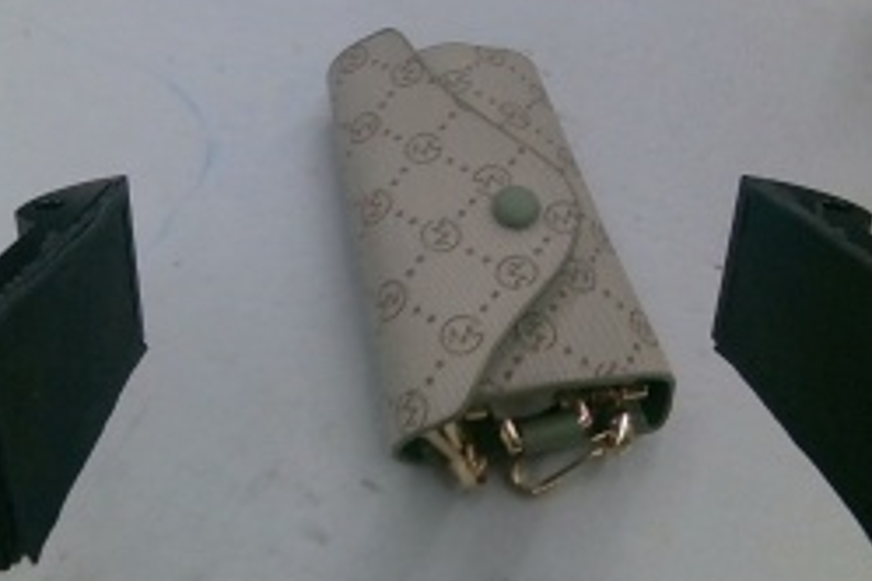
The grey-beige patterned fabric key pouch width? Answer in inches. Leave out the unit.
Answer: 2.2
Compute the real length of the grey-beige patterned fabric key pouch. Answer in inches. Leave out the unit.
Answer: 4.5
